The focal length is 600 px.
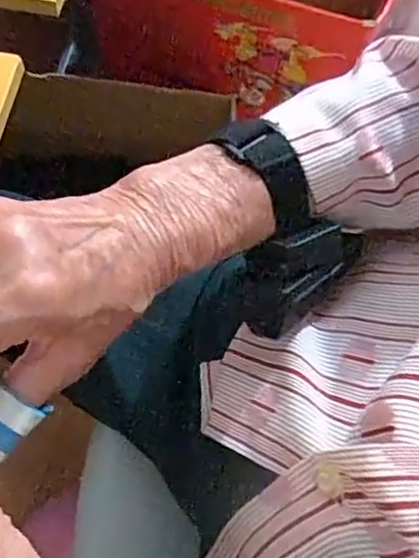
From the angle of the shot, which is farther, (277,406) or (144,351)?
(144,351)

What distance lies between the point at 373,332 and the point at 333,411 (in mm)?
43

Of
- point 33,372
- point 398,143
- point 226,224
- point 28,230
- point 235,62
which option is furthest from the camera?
point 235,62

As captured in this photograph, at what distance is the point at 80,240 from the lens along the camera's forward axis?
0.737 ft

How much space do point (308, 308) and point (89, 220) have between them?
13.5 cm

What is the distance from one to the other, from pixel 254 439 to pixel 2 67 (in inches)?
12.54

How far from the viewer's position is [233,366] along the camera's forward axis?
0.322 meters

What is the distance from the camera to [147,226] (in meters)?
0.252

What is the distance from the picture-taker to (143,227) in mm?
251

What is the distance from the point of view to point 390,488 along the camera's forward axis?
21.1cm

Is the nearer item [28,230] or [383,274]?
[28,230]

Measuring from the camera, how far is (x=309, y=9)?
67.8cm

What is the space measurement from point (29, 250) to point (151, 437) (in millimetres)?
224

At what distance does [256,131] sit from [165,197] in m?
0.056

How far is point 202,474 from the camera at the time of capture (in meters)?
0.379

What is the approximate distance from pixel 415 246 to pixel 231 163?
114mm

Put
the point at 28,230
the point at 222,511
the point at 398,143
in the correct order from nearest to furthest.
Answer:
1. the point at 28,230
2. the point at 398,143
3. the point at 222,511

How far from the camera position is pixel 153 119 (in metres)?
0.795

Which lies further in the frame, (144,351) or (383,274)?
(144,351)

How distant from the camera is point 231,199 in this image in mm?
267

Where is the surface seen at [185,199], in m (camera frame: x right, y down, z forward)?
(-0.011, -0.035, 0.263)

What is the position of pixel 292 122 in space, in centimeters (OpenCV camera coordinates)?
(3.8, -7.3, 28.7)

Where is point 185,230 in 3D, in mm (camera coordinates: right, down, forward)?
(-11, -20, 257)
